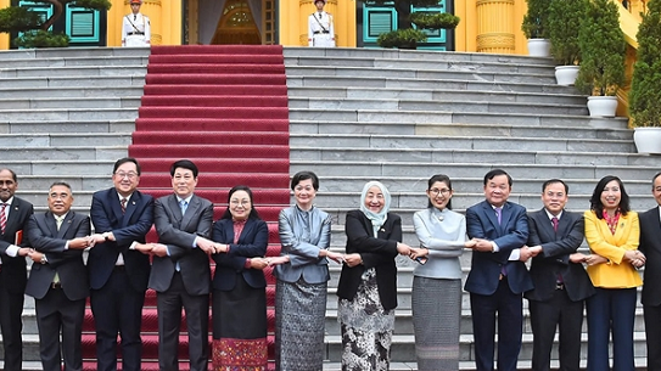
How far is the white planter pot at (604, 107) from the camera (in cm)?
1268.0
